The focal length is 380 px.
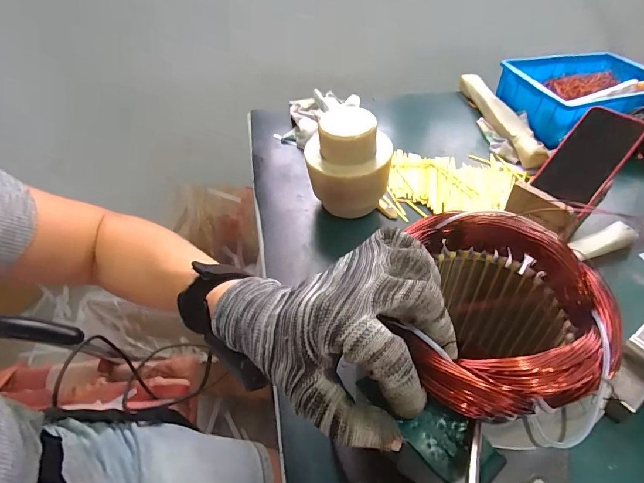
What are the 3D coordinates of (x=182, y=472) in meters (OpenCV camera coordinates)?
(-0.160, 0.267, 0.453)

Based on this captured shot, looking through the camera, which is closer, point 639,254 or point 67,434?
point 67,434

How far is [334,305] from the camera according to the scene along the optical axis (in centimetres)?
19.0

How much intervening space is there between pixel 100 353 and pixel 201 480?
26.9 centimetres

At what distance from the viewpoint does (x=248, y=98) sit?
123.5cm

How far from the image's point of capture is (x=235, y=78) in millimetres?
1219

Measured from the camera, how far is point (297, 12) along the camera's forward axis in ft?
3.33

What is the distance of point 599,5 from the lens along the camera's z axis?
122.7 centimetres

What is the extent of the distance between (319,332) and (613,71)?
85.4 cm

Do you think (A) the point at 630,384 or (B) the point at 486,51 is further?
(B) the point at 486,51

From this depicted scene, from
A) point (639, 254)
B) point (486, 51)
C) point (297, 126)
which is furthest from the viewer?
point (486, 51)

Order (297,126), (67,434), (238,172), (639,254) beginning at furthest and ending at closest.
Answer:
(238,172) > (297,126) > (639,254) > (67,434)

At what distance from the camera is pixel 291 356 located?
0.680 feet

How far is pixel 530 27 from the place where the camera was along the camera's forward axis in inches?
52.77

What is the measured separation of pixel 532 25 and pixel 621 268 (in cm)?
127.2

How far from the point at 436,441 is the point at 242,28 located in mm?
1194

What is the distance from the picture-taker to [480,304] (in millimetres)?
282

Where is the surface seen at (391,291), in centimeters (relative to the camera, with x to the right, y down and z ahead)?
(3.6, 2.5, 18.9)

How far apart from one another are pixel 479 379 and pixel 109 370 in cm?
60.5

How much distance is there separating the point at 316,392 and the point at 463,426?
0.254 ft

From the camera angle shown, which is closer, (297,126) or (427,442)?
(427,442)

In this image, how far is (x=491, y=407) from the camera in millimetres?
180

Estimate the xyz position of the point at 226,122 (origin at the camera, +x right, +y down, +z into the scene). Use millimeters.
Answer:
(-311, -392, 1283)
